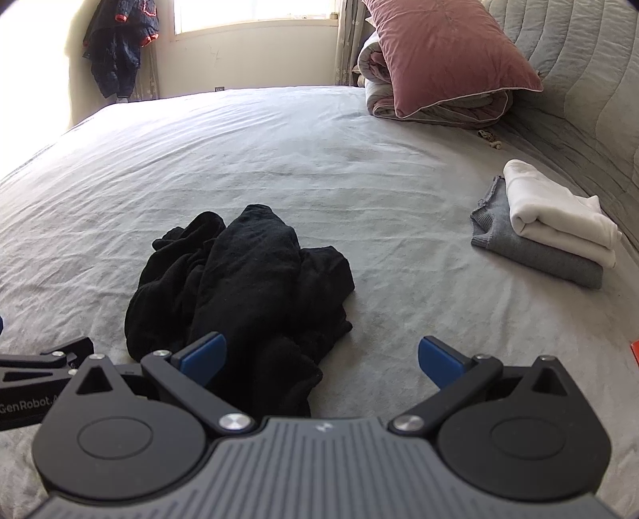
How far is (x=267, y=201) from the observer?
0.42m

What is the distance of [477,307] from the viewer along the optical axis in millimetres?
277

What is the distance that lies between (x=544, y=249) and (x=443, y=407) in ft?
1.19

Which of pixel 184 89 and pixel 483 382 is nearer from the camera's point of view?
pixel 483 382

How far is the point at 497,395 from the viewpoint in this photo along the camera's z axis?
0.07 meters

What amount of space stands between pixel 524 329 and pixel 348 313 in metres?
0.19

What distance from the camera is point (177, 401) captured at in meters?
0.06

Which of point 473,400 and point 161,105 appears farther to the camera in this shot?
point 161,105

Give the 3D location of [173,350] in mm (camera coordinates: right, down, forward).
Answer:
(-124, 72, 219)

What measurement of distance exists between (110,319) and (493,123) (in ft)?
3.57

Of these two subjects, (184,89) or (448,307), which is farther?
(184,89)

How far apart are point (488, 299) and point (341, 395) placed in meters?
0.19

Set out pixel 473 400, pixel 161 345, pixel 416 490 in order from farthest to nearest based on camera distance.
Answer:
pixel 161 345 → pixel 473 400 → pixel 416 490

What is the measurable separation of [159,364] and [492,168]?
2.235ft

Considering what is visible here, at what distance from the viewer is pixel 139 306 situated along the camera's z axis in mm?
229

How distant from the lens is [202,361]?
0.10m

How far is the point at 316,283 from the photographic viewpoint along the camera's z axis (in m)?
0.25

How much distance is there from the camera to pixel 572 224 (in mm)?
277

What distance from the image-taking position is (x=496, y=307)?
277mm

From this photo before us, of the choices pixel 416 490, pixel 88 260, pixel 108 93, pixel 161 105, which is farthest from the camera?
pixel 108 93

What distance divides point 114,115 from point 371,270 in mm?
1563

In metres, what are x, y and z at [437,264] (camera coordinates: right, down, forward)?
(0.134, -0.001, 0.328)

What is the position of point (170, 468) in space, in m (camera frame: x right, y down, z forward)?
(-0.027, 0.037, 0.039)
